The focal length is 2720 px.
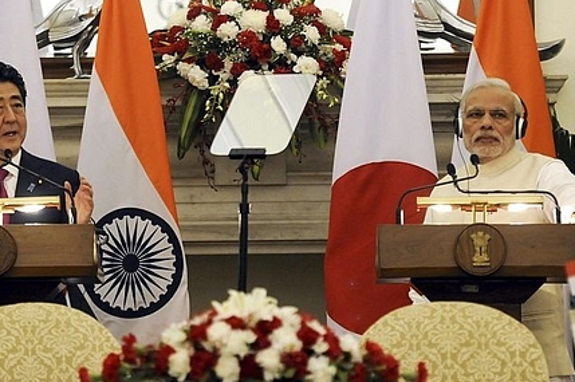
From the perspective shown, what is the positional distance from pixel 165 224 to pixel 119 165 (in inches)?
11.0

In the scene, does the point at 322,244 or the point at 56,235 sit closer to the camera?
the point at 56,235

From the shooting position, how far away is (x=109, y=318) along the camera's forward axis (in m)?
9.30

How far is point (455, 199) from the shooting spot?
737 centimetres

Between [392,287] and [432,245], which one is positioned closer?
[432,245]

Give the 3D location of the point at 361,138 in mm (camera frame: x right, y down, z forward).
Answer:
(259, -183, 9544)

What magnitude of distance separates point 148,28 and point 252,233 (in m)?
1.03

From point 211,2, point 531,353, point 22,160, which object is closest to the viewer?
point 531,353

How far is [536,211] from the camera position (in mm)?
7791

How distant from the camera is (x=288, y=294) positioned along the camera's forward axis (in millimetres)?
10696

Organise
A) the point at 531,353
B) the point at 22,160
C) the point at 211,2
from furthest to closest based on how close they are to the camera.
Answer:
the point at 211,2
the point at 22,160
the point at 531,353

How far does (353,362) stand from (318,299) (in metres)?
5.83

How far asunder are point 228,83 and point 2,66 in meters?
1.68

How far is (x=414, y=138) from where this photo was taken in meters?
9.56

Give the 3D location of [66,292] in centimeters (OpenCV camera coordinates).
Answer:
(-71, 33, 871)

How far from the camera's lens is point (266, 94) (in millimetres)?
8483

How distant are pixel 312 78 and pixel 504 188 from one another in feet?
2.69

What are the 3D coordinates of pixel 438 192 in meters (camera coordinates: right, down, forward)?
(0.48, 0.00, 8.54)

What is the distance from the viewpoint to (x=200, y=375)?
4751mm

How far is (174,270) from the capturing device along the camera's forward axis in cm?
937

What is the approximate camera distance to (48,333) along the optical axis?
628 cm

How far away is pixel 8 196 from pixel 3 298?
0.75 meters
